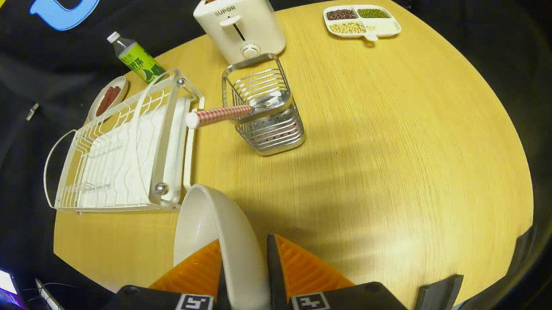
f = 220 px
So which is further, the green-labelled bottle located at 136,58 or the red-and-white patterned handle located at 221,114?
The green-labelled bottle

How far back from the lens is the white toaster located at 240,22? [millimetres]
287 millimetres

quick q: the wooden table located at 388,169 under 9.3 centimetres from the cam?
No

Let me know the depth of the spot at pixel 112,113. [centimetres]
38.6 centimetres

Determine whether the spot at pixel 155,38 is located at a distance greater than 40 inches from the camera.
No

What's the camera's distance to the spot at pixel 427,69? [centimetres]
26.5 centimetres

